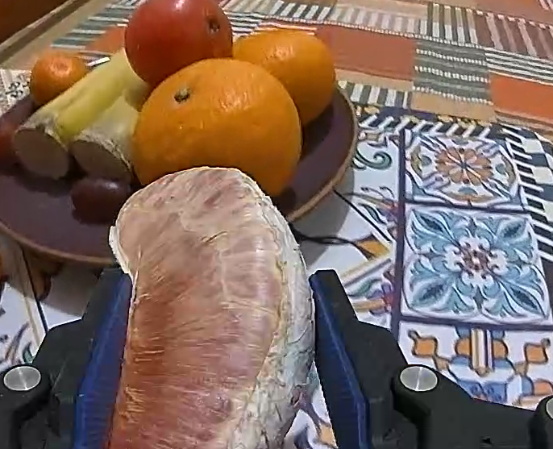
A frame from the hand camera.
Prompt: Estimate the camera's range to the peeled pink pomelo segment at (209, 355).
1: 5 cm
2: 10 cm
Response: 2

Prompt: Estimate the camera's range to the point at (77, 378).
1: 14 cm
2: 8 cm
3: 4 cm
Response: 2

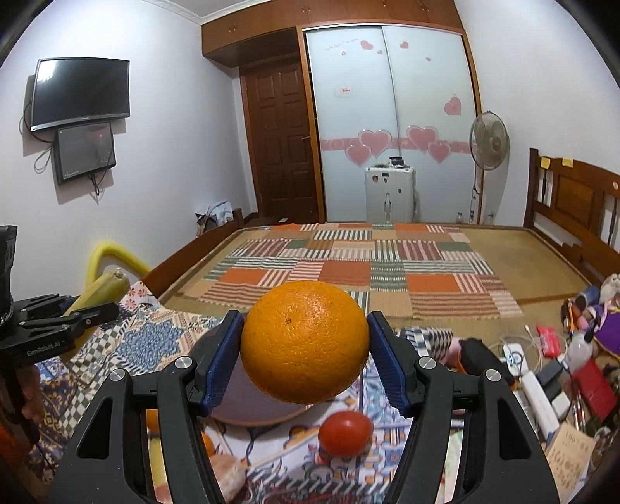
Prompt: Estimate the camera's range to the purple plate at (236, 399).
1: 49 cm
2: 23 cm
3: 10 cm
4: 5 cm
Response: 2

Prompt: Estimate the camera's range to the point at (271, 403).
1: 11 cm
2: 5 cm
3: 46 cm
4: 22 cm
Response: 4

